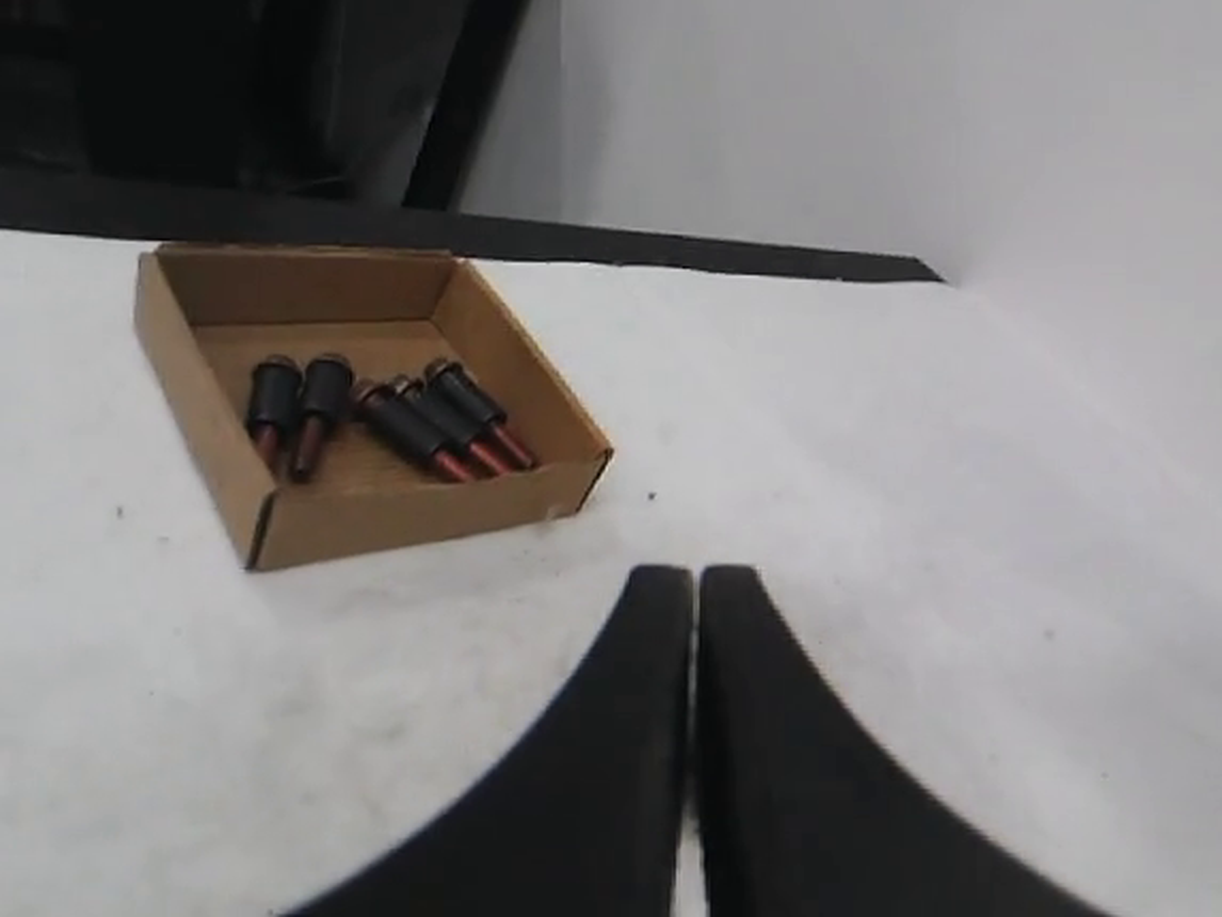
Q1. I'm wondering whether the cardboard box @ (220, 308) is less wide than 6.9 centimeters.
A: Yes
B: No
A1. B

Q2. From this vantage point, how far off is the cardboard box @ (220, 308)?
A: 23.0 centimeters
B: 5.2 centimeters
C: 10.9 centimeters
D: 48.3 centimeters
A2. D

